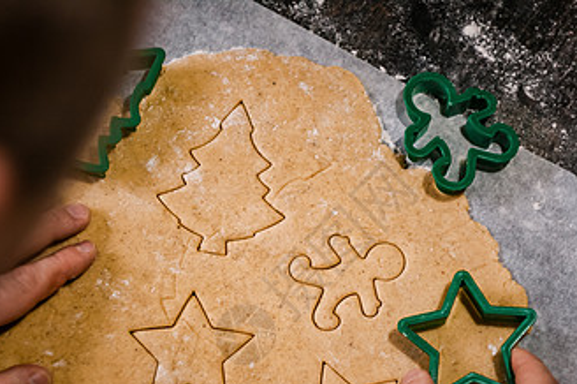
Input: Of the two, point (83, 66) and point (74, 221), which one is farther back?
Output: Point (74, 221)
Input: Of the two, the gingerbread man shape cut in dough seen at (347, 277) and point (13, 129), which one is farther back?
Output: The gingerbread man shape cut in dough seen at (347, 277)
Input: Work out how far the christmas tree shape cut in dough seen at (224, 187) is from the camera's viewpoint.
Output: 45 cm
